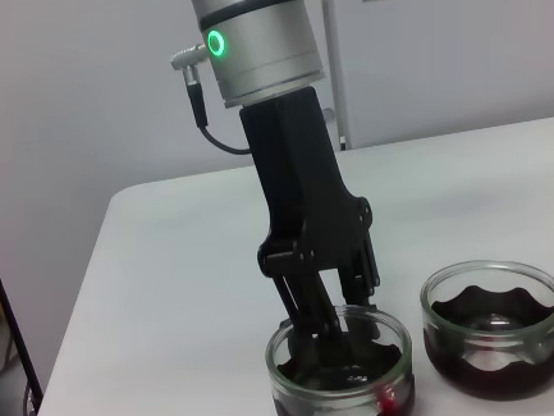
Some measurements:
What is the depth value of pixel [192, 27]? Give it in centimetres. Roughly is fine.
It's about 70cm away.
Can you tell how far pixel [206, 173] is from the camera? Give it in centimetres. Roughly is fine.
Pixel [206, 173] sits about 76cm away.
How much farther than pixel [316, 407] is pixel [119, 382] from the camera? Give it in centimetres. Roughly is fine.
Around 11cm deeper.
